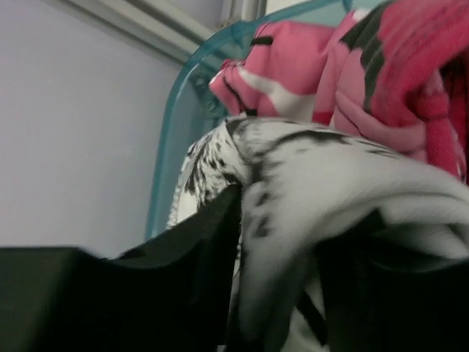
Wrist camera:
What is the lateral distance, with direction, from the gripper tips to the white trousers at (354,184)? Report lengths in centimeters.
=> It's 2.0cm to the right.
